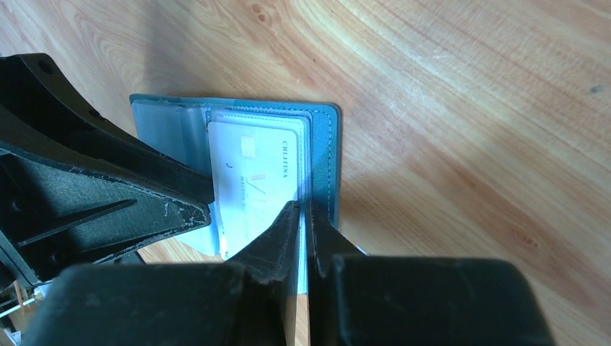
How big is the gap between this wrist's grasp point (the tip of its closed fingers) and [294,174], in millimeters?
17

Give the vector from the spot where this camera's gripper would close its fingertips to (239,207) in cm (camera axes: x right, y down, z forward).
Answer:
(-2.9, 0.2, 2.4)

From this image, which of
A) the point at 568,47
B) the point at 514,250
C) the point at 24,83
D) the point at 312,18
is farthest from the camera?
the point at 24,83

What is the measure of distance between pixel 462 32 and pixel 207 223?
13.4 centimetres

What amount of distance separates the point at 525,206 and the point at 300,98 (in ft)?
0.32

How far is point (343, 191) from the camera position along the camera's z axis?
142 millimetres

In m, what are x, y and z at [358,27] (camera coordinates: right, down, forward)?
(0.021, -0.055, 0.118)

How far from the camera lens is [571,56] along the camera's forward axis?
0.276 ft

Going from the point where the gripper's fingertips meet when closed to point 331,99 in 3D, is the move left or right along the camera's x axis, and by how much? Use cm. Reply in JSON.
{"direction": "right", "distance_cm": 1.9}

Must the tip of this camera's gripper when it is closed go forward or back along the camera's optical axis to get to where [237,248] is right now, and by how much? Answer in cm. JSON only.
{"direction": "forward", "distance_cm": 3.6}

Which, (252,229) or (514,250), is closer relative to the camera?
(514,250)

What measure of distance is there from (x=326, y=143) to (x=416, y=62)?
1.89 inches

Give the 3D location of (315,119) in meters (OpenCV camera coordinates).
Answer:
(0.006, -0.023, 0.136)

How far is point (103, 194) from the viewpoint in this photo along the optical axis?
0.464 ft

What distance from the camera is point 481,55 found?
97 mm

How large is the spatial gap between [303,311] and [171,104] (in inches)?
5.84

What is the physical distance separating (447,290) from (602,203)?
91 mm

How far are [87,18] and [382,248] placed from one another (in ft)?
0.93

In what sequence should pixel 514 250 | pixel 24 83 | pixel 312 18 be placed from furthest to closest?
pixel 24 83 → pixel 312 18 → pixel 514 250

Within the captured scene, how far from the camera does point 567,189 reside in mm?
92

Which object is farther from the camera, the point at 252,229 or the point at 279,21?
the point at 252,229

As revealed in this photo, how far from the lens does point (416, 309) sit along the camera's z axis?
3.1cm

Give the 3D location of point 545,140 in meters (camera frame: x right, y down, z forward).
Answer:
(0.073, -0.009, 0.092)

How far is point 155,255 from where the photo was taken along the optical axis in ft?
0.95

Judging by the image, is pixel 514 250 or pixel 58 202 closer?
pixel 514 250

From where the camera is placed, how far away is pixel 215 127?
167 millimetres

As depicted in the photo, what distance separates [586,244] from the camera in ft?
0.30
